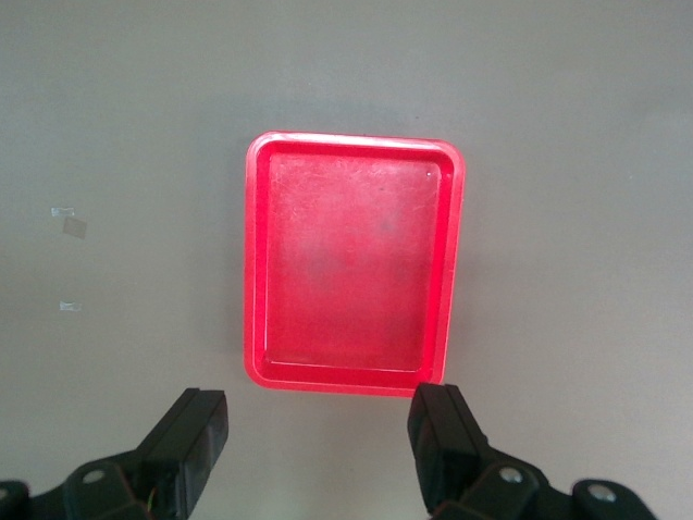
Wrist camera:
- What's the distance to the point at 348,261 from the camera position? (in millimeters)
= 556
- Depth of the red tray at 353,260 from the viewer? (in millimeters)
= 556
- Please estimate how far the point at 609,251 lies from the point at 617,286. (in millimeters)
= 49
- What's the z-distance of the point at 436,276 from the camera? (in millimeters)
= 546
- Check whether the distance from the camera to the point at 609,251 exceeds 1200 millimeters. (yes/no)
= no
